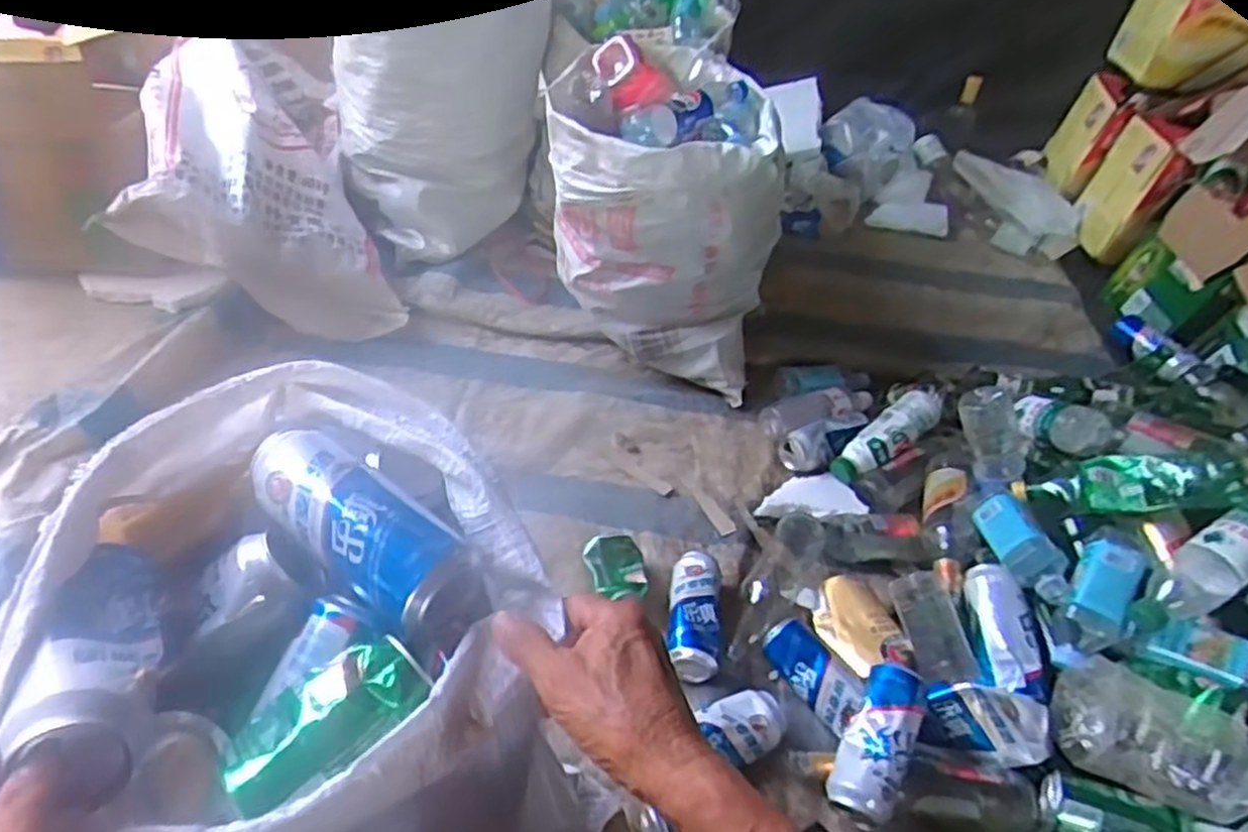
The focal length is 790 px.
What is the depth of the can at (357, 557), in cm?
49.9
